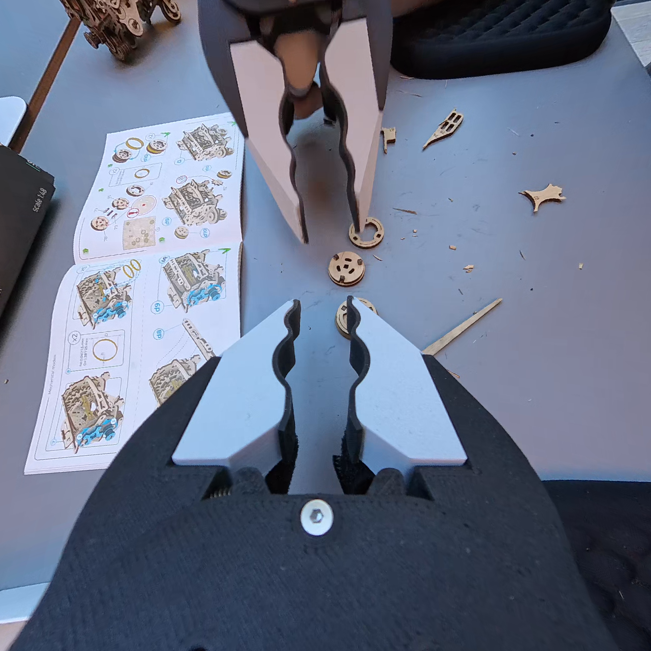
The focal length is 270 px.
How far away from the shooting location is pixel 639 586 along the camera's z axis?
0.113 meters

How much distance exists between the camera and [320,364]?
6.98 inches

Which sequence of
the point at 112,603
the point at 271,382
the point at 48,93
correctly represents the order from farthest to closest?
1. the point at 48,93
2. the point at 271,382
3. the point at 112,603

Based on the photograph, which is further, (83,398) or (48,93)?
(48,93)

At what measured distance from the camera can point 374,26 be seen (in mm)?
142

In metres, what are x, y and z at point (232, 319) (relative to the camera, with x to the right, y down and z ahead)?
(-0.065, -0.004, 0.192)

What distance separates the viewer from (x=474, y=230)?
197mm

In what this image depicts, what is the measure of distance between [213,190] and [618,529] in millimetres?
318

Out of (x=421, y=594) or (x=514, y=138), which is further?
(x=514, y=138)

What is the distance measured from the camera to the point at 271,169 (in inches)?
6.26

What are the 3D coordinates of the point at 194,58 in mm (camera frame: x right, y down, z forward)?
(-144, -294, 304)

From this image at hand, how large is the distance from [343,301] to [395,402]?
0.393ft

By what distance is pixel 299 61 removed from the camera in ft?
0.543

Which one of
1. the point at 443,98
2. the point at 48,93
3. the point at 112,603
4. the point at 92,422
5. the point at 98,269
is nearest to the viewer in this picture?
the point at 112,603

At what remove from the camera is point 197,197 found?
230 mm

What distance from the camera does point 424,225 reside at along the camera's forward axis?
20.3 cm

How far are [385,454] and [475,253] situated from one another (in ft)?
0.569

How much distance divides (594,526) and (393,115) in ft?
1.000

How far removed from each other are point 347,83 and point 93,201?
237 millimetres

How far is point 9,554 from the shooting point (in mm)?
160

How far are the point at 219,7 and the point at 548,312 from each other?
246 mm

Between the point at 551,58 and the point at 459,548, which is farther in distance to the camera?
the point at 551,58

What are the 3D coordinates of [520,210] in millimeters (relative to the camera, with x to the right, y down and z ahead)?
(140, -82, 198)
